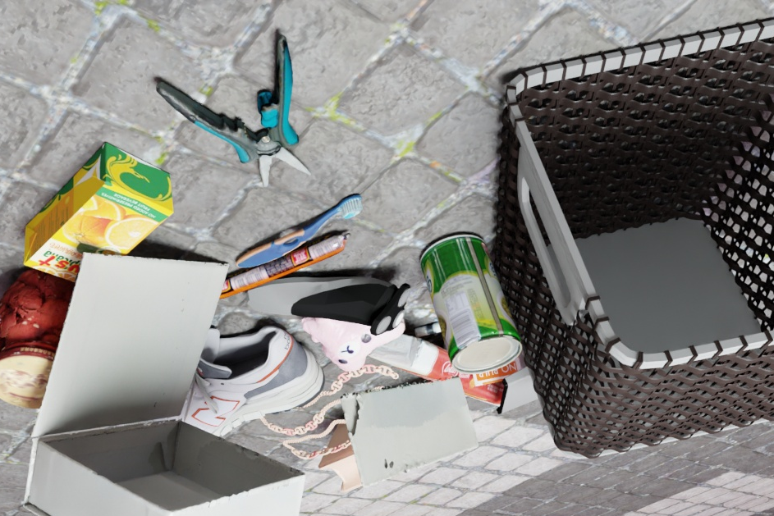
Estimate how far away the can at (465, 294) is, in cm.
71.4
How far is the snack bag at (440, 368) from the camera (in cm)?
88.6
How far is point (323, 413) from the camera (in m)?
0.884
